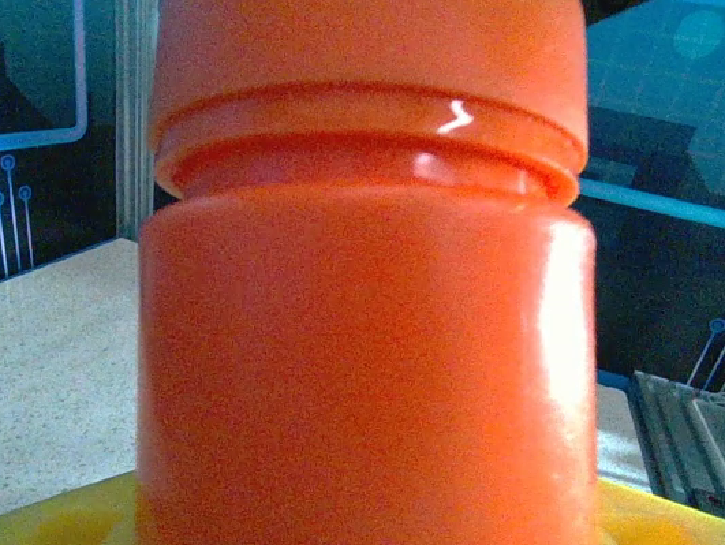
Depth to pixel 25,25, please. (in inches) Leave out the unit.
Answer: 22.6
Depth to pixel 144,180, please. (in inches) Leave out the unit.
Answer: 30.3
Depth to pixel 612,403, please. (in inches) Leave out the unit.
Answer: 22.9
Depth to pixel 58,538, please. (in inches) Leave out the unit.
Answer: 2.5
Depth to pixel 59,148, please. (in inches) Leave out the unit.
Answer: 25.8
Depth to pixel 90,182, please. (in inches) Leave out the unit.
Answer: 28.4
